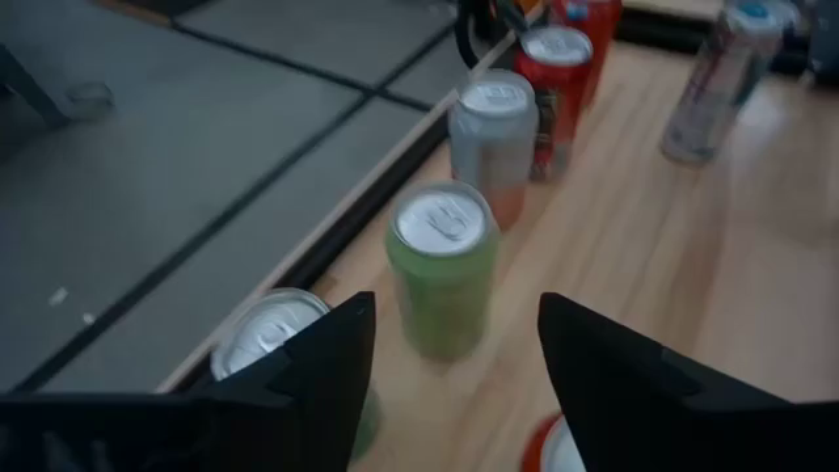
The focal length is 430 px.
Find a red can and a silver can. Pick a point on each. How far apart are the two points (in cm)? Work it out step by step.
Red can: pixel (555, 53), depth ≈ 33.0 cm
Silver can: pixel (741, 46), depth ≈ 32.9 cm
Difference in the image plane ≈ 14.6 cm
Depth difference = 33.0 − 32.9 = 0.1 cm
Total distance = √(difference in the image plane² + depth difference²) = √(14.6² + 0.1²) = 14.6 cm
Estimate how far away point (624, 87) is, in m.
0.51
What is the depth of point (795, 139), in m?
0.43
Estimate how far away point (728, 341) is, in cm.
30.1
